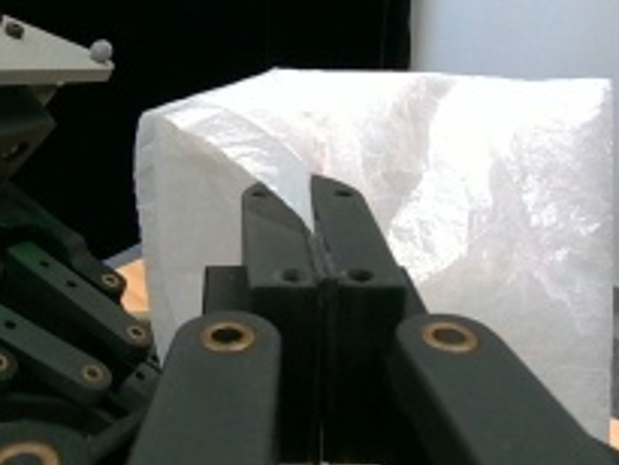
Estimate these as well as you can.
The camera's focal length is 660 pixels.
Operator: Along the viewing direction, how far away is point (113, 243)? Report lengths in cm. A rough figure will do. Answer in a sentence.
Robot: From where the picture was taken, point (113, 243) is about 161 cm away.
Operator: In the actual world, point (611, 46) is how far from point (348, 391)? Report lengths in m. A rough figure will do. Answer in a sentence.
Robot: The segment joining point (611, 46) and point (348, 391) has a length of 1.83 m.
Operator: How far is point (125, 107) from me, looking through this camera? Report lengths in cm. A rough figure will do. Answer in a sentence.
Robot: From where the picture was taken, point (125, 107) is about 149 cm away.
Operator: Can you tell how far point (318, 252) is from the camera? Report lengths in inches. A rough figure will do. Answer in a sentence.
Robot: From where the picture was taken, point (318, 252) is about 4 in away.
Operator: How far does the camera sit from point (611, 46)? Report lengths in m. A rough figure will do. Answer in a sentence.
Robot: Point (611, 46) sits 1.68 m from the camera.
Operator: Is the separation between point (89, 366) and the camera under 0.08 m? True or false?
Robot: False.
